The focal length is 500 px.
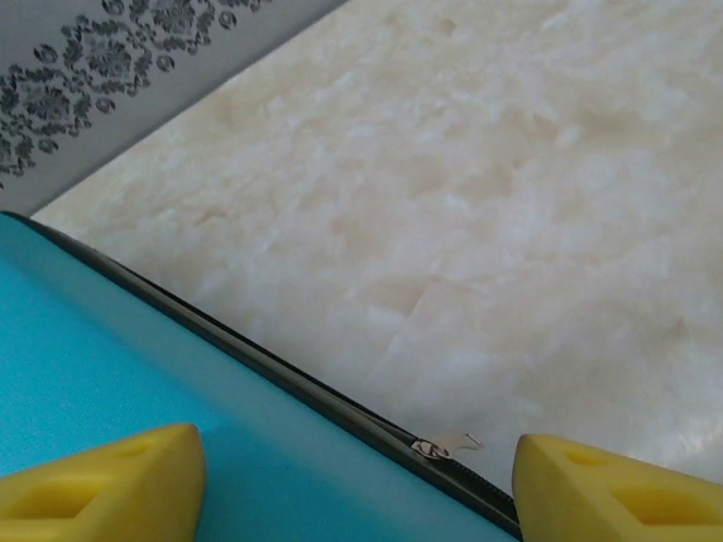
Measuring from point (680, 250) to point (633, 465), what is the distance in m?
0.23

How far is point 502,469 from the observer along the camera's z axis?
0.26 m

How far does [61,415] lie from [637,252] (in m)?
0.28

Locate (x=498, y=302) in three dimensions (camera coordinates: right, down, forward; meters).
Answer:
(0.079, 0.018, 0.289)

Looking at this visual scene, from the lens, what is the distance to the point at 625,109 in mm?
304

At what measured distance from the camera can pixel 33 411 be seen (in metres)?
0.12

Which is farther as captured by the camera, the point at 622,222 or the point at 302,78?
the point at 302,78

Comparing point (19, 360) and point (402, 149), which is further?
point (402, 149)

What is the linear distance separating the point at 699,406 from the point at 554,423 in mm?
68

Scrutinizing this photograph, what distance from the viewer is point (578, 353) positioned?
267 millimetres

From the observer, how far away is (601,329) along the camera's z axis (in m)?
0.27

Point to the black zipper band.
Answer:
(274,372)

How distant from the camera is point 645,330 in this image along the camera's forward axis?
0.26 metres

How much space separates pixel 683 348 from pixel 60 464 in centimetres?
27.5

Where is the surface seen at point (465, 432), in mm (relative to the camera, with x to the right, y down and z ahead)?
(57, 88, 270)

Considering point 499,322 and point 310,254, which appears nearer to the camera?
point 499,322

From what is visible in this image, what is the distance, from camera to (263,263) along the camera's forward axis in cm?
34.7

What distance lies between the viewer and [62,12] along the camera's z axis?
33.0 centimetres
